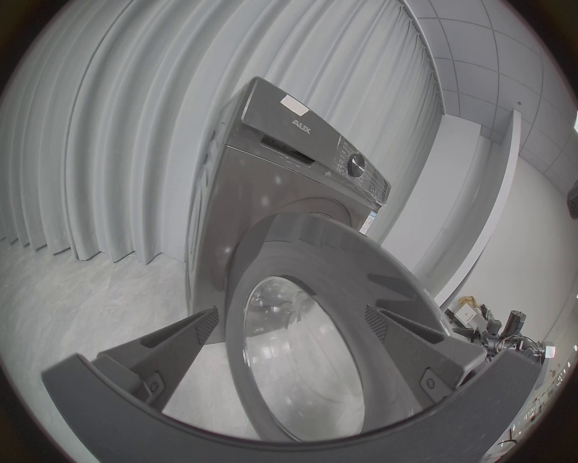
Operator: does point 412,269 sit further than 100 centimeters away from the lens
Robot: Yes
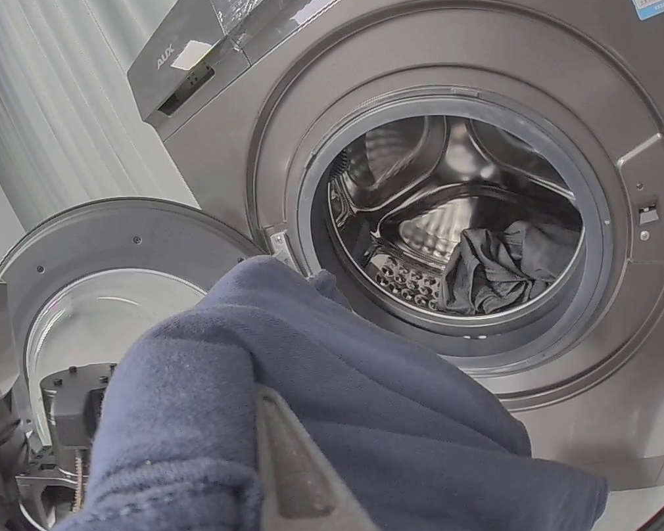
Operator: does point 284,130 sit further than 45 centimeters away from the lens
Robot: No
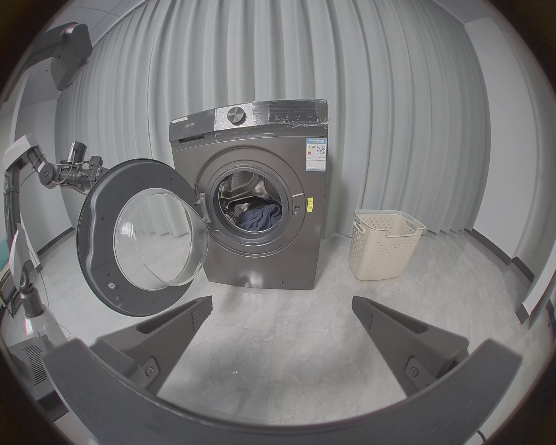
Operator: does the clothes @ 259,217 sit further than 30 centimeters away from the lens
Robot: Yes
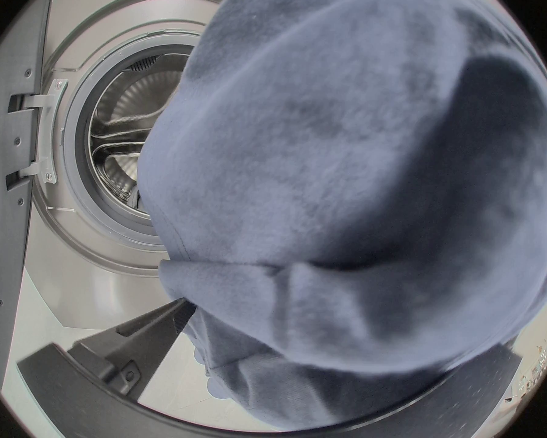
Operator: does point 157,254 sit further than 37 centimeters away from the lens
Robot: No
